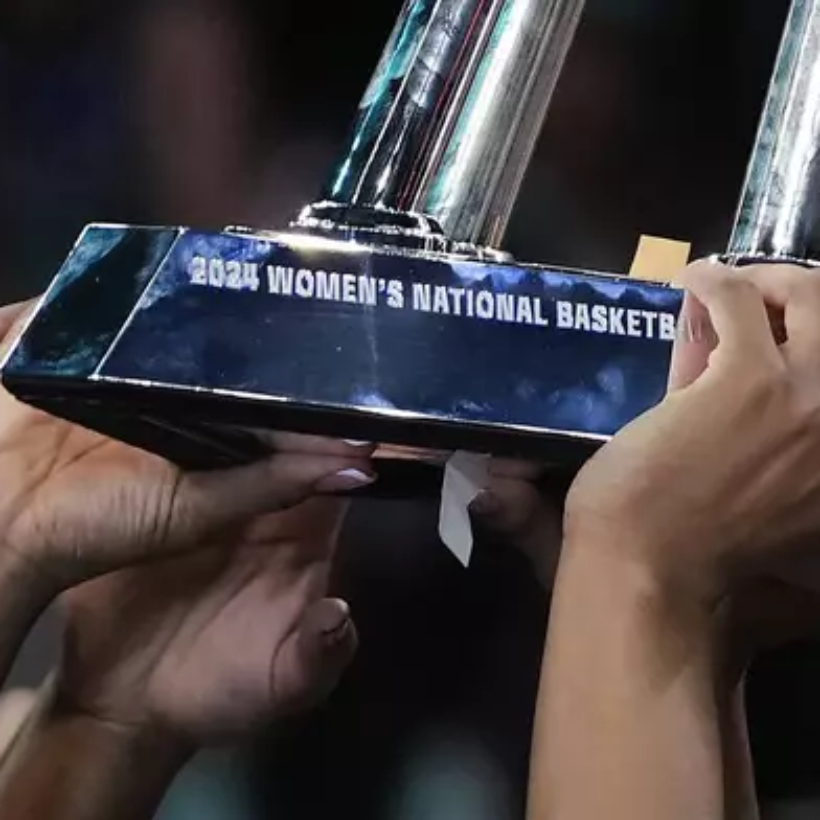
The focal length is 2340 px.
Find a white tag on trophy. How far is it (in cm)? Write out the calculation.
Position in the image: (459, 503)
Edge pixels: (457, 559), (467, 452)
Span in pixels = sqrt((467 - 457)^2 + (559 - 452)^2) = 107 px
Real span ≈ 3.5 cm
Distance = focal length * real span / span in pixels = 2340 * 3.5 / 107 = 76.5 cm
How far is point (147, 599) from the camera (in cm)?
91.8
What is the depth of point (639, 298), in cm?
70.4
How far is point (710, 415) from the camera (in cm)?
67.4
